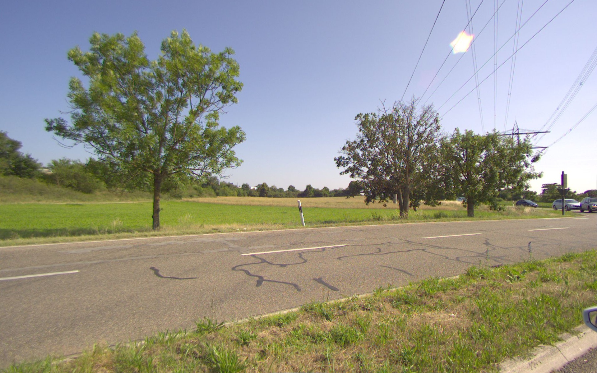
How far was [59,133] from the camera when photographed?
9859 millimetres

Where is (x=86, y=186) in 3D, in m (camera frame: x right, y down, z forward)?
(-37.21, -0.42, 53.14)

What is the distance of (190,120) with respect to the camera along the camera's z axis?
10470 mm

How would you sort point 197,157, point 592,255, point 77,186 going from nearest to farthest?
point 592,255
point 197,157
point 77,186

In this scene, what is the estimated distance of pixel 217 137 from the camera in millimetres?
13452

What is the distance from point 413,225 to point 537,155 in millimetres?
12753

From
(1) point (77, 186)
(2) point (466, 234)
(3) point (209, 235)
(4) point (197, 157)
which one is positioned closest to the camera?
(3) point (209, 235)

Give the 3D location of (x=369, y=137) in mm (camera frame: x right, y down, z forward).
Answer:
(4015, -2877, 17848)

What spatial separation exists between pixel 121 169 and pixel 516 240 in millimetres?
12548

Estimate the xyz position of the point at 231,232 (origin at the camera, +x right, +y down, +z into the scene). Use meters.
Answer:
(-2.22, 1.34, 9.82)

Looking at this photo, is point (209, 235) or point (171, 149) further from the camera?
point (171, 149)

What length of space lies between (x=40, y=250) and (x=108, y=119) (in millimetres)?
4165

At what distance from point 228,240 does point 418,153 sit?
13.3 m

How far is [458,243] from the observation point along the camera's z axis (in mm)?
8420

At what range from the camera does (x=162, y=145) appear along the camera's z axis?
13.2 meters

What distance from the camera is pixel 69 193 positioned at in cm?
4769

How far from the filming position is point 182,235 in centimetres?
902

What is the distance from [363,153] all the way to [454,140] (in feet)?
20.0

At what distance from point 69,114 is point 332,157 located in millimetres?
13105

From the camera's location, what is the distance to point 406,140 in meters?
16.7

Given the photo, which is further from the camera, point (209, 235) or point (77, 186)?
point (77, 186)

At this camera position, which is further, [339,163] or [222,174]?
[339,163]

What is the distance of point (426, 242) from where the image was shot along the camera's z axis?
28.0 feet
